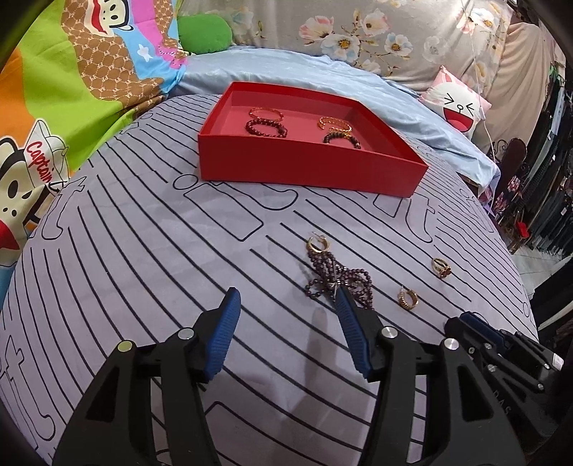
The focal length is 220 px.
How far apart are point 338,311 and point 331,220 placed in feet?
0.32

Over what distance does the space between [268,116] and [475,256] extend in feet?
1.22

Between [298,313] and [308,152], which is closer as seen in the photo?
[298,313]

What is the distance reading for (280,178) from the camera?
204 mm

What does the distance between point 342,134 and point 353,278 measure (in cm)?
25.5

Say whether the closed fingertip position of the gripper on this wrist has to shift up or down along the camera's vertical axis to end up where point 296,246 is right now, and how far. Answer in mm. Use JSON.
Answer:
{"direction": "up", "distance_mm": 24}

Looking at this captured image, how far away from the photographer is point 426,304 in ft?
0.50

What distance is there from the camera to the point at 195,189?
18.9 centimetres

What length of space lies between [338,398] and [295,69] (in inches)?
31.08

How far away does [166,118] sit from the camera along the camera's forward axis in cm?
28.9

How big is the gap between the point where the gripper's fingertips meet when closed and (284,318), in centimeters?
2.0

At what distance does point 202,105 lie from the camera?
0.34m

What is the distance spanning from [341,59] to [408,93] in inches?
17.34

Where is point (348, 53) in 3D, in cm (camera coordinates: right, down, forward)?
(35.4, -103.4, 92.3)

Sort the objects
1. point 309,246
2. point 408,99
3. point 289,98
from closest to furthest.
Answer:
point 309,246, point 289,98, point 408,99

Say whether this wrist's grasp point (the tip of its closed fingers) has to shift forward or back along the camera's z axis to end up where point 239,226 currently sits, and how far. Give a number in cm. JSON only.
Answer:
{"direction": "forward", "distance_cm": 4.1}

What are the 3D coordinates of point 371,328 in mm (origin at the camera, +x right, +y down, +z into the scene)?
(35, 39, 80)

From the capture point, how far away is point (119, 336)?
0.10m

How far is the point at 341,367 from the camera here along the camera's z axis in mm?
114

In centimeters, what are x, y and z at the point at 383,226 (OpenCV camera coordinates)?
(9.4, -0.7, 20.2)

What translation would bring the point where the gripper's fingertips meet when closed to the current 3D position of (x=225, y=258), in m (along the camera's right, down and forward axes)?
(-0.043, -0.017, 0.021)

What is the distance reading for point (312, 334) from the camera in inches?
5.01

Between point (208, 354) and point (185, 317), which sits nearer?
point (208, 354)

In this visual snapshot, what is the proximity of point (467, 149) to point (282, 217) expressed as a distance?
782 mm

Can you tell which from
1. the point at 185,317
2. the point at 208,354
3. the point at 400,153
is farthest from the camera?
the point at 400,153

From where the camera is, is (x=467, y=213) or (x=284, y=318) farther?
(x=467, y=213)

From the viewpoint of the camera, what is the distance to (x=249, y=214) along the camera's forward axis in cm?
18.1
